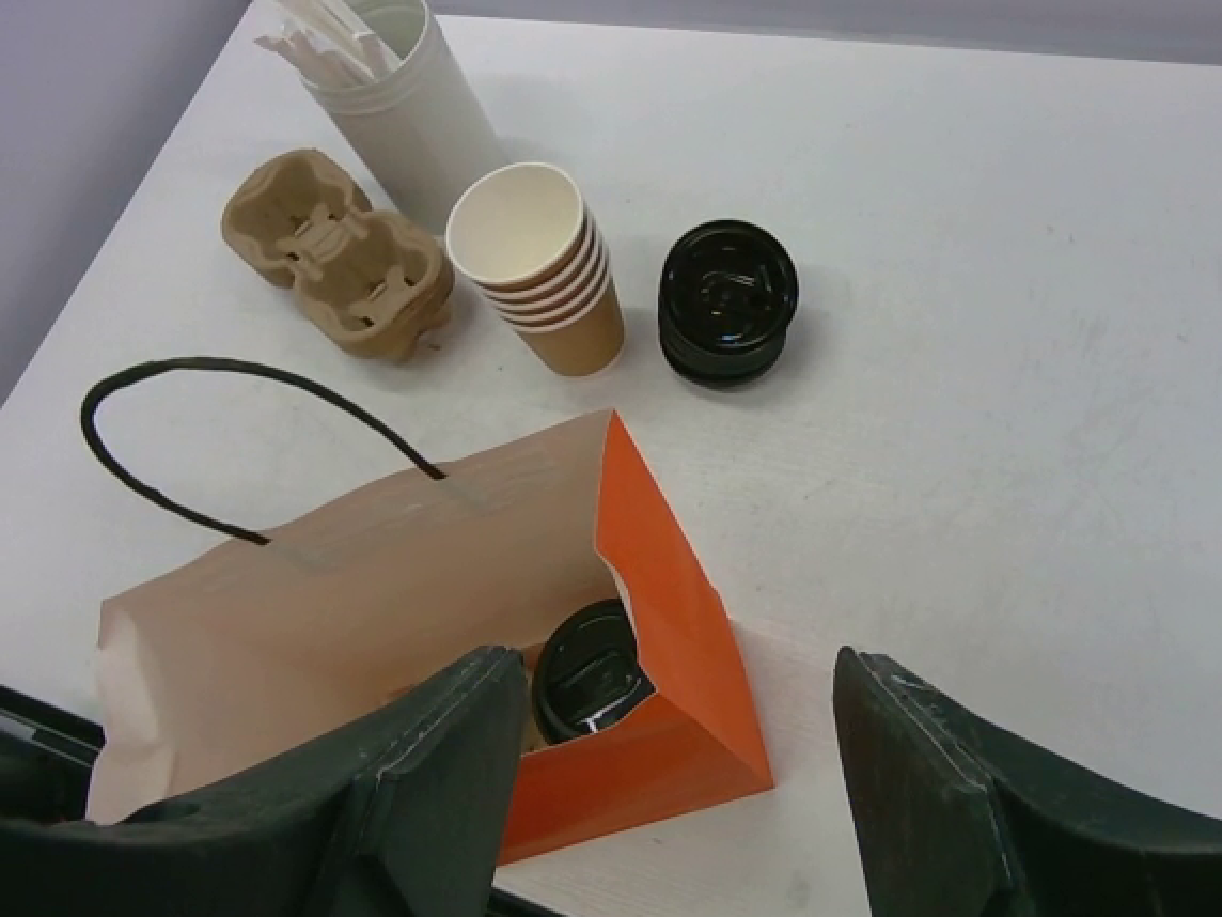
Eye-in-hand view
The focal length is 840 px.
Estimate depth: the bag seen at (x=268, y=642). 364 mm
How long would a straight line from the bag seen at (x=268, y=642) to the round black lid seen at (x=729, y=278) be? 349 mm
Any idea how wide the round black lid seen at (x=729, y=278) is? 87 mm
How far into the scene is the round black lid seen at (x=729, y=278), counting from the camera? 547 mm
